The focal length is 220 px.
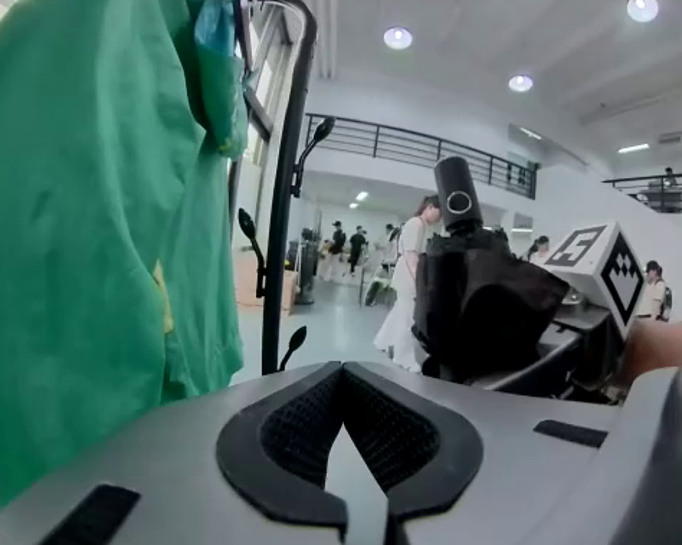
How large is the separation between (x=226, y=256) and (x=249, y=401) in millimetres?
428

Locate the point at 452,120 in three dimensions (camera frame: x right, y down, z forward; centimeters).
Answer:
(273.2, -364.3, 421.8)

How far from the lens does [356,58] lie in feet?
11.748

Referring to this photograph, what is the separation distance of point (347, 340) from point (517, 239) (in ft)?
17.810

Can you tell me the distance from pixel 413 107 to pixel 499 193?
3051 millimetres

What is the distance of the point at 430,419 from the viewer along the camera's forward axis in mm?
60

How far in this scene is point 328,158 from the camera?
4.475 metres

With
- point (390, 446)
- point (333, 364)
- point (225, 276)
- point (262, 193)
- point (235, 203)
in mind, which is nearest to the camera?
point (390, 446)

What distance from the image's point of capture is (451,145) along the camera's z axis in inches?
173.33

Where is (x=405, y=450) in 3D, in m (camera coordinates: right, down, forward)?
(0.024, 0.066, 0.067)

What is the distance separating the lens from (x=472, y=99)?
404.0cm

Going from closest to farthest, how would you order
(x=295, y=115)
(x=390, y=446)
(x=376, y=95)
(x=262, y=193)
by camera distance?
(x=390, y=446)
(x=295, y=115)
(x=262, y=193)
(x=376, y=95)

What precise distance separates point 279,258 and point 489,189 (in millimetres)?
6149

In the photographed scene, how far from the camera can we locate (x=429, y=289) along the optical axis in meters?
0.143

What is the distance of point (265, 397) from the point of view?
7.3 cm

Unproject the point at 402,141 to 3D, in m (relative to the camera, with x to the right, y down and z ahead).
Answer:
(1.420, -2.980, 4.381)

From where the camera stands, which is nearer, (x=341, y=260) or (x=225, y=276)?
(x=225, y=276)

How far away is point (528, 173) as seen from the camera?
457.6 centimetres

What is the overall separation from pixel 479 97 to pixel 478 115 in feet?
1.562

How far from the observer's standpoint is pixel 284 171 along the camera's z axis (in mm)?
250

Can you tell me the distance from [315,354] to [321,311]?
1111 mm

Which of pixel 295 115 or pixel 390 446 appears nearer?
pixel 390 446

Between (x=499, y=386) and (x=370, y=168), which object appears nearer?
(x=499, y=386)
